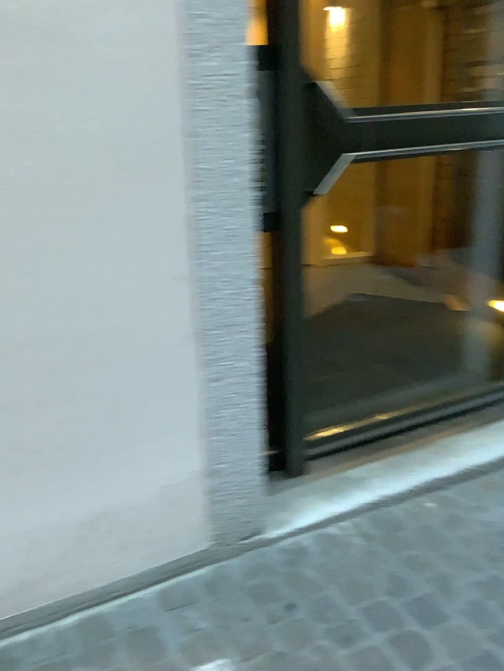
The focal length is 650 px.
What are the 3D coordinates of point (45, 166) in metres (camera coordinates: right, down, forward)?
(-0.41, -0.34, 1.28)

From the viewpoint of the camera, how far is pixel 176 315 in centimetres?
151

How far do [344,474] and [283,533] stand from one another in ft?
1.10

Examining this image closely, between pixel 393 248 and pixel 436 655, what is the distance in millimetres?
3542

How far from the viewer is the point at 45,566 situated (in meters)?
1.55

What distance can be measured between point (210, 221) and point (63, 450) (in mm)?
619

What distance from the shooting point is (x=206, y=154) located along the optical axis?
1.44m

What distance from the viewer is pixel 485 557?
6.05 ft

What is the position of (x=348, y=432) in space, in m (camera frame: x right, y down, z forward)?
(0.34, 0.35, 2.36)

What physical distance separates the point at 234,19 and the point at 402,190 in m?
3.18

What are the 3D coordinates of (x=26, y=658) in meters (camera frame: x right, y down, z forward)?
(-0.51, 0.74, 1.51)

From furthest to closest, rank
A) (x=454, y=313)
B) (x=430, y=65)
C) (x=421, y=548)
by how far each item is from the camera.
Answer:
(x=430, y=65)
(x=454, y=313)
(x=421, y=548)

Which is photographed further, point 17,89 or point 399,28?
point 399,28

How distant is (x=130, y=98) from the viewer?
4.32ft

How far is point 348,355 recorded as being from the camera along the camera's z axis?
10.3 feet

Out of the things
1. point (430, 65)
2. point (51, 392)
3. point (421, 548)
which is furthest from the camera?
point (430, 65)

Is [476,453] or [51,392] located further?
[476,453]

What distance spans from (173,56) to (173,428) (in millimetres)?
853

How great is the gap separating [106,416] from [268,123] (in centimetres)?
78

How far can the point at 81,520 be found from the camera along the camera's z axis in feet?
5.11

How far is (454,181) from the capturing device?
3987 millimetres

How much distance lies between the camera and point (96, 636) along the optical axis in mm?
1561

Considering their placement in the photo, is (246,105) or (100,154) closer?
(100,154)
